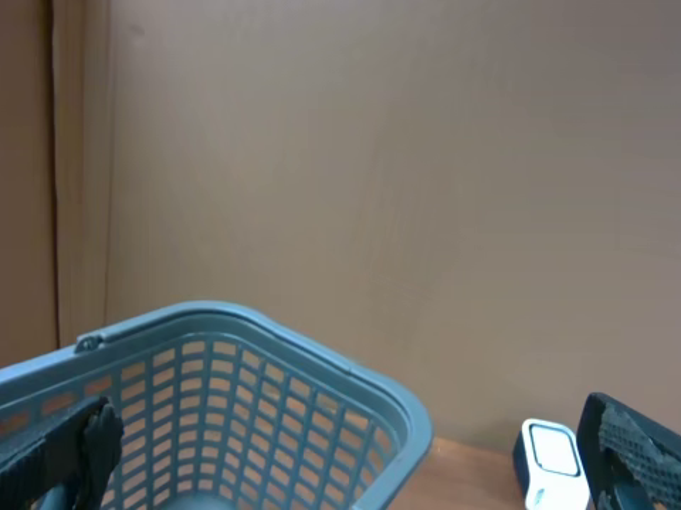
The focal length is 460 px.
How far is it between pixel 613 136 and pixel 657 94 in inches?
2.93

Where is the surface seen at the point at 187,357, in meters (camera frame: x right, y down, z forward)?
(-0.168, 0.114, 0.511)

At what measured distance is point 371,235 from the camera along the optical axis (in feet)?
2.424

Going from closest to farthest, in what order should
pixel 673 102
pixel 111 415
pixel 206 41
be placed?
pixel 111 415, pixel 673 102, pixel 206 41

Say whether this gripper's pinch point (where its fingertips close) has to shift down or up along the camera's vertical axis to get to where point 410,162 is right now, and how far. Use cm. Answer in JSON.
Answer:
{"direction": "up", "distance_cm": 17.4}

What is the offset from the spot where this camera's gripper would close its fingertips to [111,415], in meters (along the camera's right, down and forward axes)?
(-0.047, -0.001, -0.002)

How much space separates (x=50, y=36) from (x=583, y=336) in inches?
35.29

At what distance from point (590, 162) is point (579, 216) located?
3.13 inches

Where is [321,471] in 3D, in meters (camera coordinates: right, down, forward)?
(-0.020, 0.224, 0.474)

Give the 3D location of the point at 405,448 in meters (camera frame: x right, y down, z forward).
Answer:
(0.050, 0.149, 0.353)

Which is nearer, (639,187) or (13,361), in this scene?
(639,187)

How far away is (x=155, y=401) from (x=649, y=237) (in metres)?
0.705

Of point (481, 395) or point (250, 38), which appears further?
point (481, 395)

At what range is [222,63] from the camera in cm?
69.9

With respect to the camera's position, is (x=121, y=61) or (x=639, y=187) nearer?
(x=639, y=187)

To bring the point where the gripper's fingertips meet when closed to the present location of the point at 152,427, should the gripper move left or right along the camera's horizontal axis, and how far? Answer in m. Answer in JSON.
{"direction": "left", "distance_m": 0.202}

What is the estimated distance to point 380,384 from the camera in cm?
43.1

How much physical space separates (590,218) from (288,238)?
0.468 m

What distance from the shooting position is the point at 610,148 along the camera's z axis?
642mm

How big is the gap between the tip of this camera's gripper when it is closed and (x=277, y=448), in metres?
0.453

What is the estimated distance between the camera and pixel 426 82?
0.659 m

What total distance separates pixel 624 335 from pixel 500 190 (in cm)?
31.0

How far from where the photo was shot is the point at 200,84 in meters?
0.713

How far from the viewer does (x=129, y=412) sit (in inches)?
18.54

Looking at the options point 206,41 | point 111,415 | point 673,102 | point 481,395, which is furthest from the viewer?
point 481,395

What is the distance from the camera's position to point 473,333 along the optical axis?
2.487 ft

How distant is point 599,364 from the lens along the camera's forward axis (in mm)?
737
